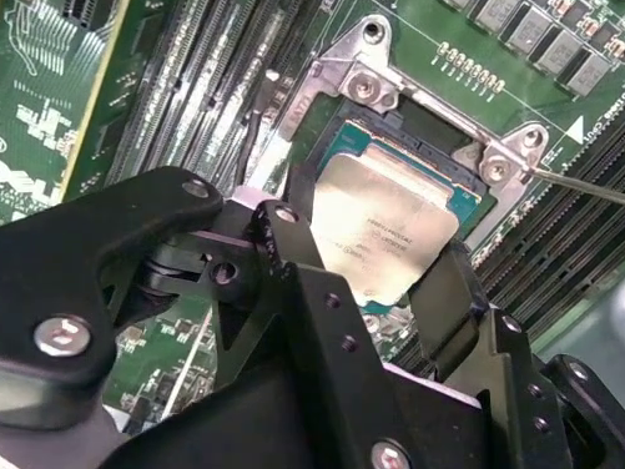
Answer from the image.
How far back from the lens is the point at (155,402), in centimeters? 21.8 cm
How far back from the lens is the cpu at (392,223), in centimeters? 14.1 cm
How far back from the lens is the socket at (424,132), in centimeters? 14.5 cm
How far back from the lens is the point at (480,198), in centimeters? 15.4 cm
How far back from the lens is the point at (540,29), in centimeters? 12.4 cm
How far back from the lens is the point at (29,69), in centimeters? 14.7 cm
